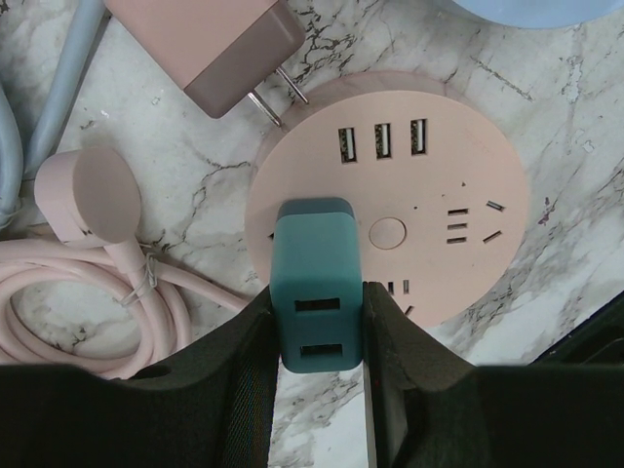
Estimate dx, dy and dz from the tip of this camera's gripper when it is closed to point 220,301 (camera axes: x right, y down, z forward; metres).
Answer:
(-0.047, 0.012, 0.054)

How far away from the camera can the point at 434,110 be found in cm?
13.5

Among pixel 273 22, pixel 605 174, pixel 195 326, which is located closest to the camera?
pixel 273 22

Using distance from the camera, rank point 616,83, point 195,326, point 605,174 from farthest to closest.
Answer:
point 195,326, point 605,174, point 616,83

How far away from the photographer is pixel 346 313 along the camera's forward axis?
12.3 cm

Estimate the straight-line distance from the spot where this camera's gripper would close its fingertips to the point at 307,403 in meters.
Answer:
0.14

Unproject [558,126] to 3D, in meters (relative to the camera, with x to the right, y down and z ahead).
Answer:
(0.102, -0.044, 0.167)

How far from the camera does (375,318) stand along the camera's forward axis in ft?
0.35

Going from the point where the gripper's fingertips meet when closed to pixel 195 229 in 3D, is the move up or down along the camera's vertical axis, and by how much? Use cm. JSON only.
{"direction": "up", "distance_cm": 2.2}

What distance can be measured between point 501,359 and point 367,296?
0.523ft

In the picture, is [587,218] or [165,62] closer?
[165,62]

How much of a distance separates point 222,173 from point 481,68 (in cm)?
10.9

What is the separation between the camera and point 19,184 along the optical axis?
159mm

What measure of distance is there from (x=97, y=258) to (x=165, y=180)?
0.135 ft

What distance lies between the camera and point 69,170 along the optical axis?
147 millimetres

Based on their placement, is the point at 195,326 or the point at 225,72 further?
the point at 195,326

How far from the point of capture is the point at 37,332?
221 millimetres

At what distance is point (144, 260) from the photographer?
0.18 meters

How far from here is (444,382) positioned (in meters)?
0.06

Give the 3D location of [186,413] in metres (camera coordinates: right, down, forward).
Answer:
(-0.016, 0.024, 0.056)

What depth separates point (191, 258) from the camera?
0.20 meters

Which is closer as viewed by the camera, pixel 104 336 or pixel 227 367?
pixel 227 367

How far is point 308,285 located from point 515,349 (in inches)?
6.88

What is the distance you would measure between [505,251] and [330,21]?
0.358ft

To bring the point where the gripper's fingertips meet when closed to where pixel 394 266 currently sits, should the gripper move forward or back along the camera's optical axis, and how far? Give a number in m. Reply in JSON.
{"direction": "forward", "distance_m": 0.019}

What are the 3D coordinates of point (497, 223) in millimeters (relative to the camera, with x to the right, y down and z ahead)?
(72, -4, 158)

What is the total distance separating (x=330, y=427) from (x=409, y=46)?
0.23 m
